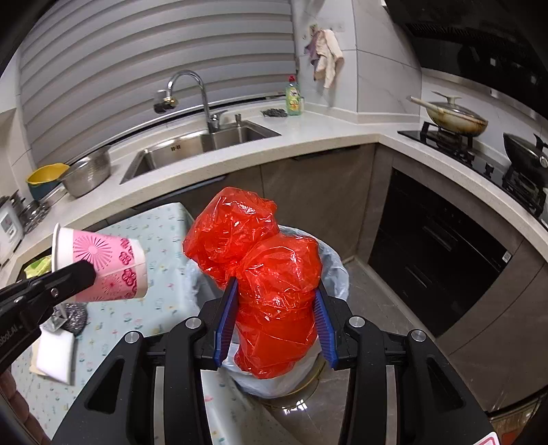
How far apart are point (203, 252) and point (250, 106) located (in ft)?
3.65

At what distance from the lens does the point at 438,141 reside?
652mm

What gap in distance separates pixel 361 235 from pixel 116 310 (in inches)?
43.68

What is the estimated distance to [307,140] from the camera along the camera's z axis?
0.63m

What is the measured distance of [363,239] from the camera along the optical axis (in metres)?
1.09

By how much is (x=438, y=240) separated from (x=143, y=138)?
4.583 ft

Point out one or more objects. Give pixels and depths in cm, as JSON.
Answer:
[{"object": "tipped pink floral paper cup", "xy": [102, 270], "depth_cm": 11.9}, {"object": "crumpled red plastic bag", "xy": [274, 284], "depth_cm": 10.1}, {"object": "white-lined bin", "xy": [337, 274], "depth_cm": 32.1}]

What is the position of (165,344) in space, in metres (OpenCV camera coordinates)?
(-0.043, 0.045, 0.067)

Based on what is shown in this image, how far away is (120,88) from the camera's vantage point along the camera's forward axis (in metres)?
0.66

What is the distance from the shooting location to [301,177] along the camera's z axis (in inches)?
28.01

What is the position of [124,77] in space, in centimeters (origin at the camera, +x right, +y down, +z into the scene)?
(-74.6, -75.5, 63.8)

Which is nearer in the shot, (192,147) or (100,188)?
(100,188)

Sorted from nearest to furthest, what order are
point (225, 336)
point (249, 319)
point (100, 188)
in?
point (225, 336) → point (249, 319) → point (100, 188)

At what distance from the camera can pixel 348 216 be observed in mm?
956

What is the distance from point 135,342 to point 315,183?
0.76 metres

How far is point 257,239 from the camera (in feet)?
0.42

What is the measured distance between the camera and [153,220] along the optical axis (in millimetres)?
478

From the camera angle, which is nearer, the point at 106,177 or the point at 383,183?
the point at 106,177
